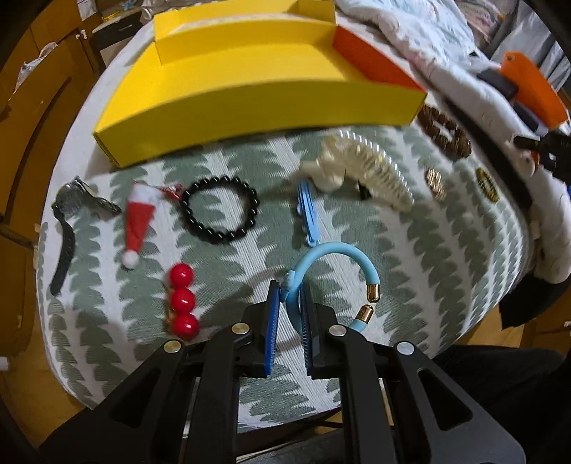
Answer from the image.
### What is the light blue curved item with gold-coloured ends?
A headband

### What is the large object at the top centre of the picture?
A yellow box

### Can you tell me whether the yellow organizer box at pixel column 250, row 104 or the surface at column 221, row 64 is closer to the camera?
yellow organizer box at pixel column 250, row 104

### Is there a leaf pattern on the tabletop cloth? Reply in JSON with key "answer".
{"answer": "yes"}

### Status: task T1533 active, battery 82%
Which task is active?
T1533

